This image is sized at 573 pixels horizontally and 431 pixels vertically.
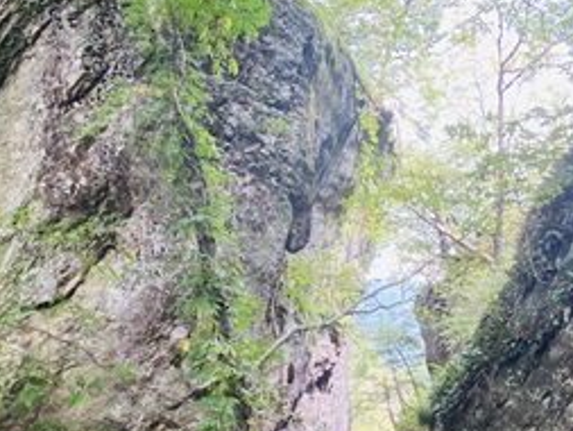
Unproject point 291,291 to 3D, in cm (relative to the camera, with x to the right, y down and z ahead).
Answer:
(8, 92, 696)

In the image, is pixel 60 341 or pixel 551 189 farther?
pixel 551 189

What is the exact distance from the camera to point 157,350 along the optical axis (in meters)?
5.07

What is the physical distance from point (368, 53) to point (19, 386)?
9803 mm

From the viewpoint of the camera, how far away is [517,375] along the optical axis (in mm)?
6915

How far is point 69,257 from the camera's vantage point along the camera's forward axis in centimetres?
531

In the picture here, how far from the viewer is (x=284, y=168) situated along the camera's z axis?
721 cm

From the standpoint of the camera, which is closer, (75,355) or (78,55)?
(75,355)

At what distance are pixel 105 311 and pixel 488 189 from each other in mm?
5516

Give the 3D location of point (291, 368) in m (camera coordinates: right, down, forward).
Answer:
(0.07, 2.01, 7.54)

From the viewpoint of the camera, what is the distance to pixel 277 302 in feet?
22.7

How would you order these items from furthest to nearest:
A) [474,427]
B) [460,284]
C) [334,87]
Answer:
[460,284], [334,87], [474,427]

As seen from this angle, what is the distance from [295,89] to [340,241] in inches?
121

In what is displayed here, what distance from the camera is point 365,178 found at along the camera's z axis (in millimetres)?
9581

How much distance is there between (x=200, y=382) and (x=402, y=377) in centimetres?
1139

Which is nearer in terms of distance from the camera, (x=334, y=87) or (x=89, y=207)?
(x=89, y=207)

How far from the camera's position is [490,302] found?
27.1 feet

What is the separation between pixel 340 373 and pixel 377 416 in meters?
9.37

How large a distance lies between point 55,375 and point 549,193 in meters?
6.17

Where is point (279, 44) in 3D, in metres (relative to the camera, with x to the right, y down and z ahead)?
(-0.03, -2.01, 7.83)

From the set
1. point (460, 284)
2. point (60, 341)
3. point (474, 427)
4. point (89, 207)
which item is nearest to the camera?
point (60, 341)

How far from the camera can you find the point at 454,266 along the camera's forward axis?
11.5m

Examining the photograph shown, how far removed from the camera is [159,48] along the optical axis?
5035 millimetres
